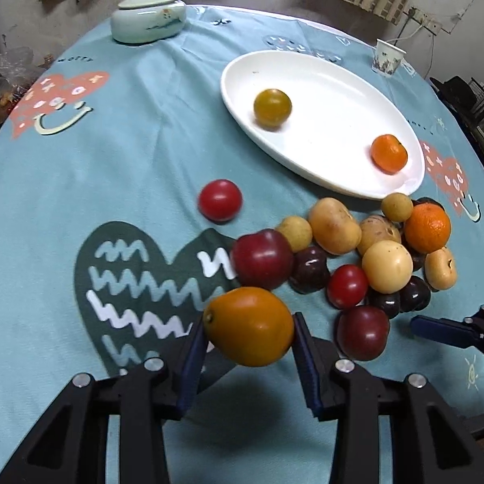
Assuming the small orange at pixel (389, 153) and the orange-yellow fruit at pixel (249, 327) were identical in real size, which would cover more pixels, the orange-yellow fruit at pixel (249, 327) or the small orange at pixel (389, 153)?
The orange-yellow fruit
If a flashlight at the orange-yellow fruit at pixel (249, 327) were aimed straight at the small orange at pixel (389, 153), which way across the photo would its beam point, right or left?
Right
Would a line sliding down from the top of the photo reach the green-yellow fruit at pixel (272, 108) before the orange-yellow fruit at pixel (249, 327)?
Yes
